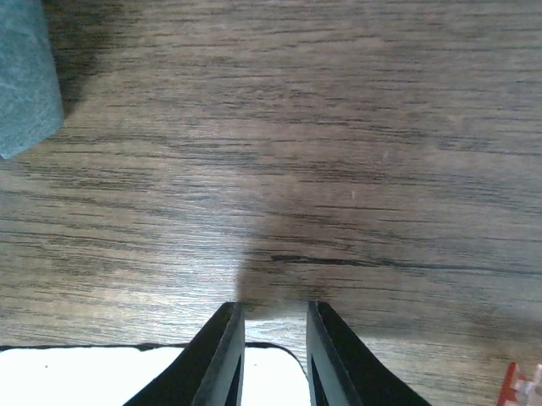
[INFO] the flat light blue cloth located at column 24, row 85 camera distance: 6 cm.
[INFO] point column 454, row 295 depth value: 9 cm.
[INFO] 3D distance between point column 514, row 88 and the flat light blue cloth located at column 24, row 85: 10 cm.
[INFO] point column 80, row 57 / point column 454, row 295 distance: 12 cm.
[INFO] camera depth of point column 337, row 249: 9 cm.
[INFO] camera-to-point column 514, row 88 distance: 7 cm.
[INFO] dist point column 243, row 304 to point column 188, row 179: 4 cm.
